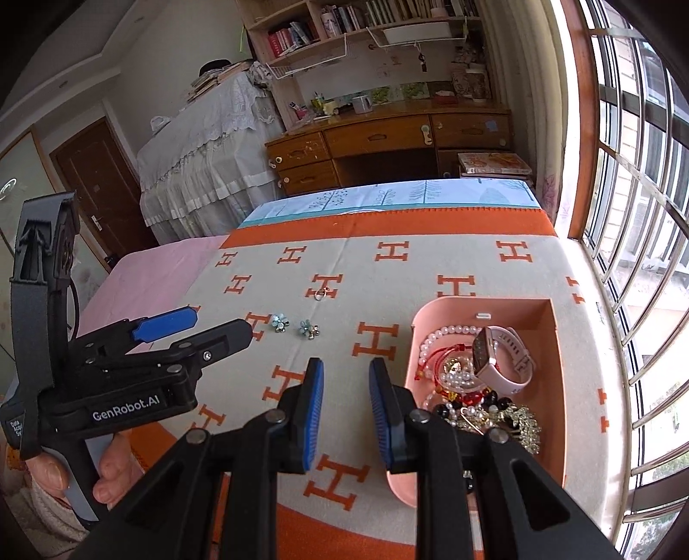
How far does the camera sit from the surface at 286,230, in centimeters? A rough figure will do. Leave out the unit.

51

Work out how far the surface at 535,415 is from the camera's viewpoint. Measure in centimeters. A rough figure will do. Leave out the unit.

16

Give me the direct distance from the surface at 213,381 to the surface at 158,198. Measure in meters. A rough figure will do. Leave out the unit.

2.09

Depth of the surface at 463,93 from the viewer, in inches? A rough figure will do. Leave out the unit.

37

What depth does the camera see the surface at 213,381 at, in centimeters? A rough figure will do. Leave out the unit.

30

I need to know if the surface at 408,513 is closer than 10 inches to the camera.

yes

